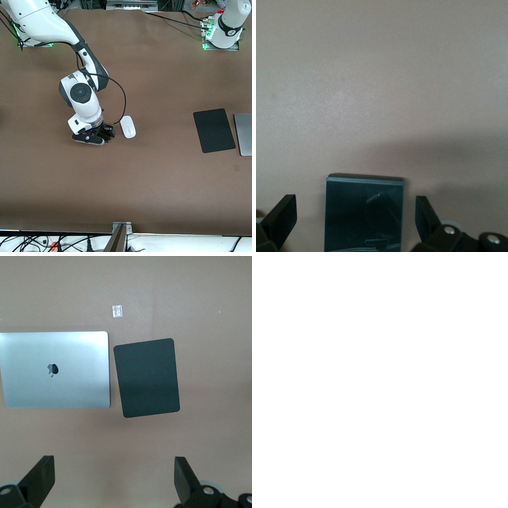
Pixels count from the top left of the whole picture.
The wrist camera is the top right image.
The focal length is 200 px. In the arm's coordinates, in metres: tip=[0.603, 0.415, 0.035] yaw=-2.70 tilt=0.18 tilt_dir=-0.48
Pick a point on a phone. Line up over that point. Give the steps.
Phone: at (365, 212)
Spot straight below the gripper: (362, 191)
Offset right in the picture ≈ 0.001 m
Offset up in the picture ≈ -0.021 m
Picture right, in the arm's axes = (cos(yaw), sin(yaw)) = (cos(-2.70), sin(-2.70)) = (-0.904, -0.427)
Picture up, in the arm's axes = (-sin(yaw), cos(yaw)) = (0.427, -0.904)
Move = offset right × picture right + offset up × picture up = 0.001 × (-0.904, -0.427) + (-0.021) × (0.427, -0.904) = (-0.010, 0.019) m
Target = tip + move = (0.603, 0.415) + (-0.010, 0.019) = (0.593, 0.434) m
Distance to move = √((-0.010)² + 0.019²) = 0.021 m
Lined up before the move (within 0.02 m)? 0.021 ≥ 0.02, so no
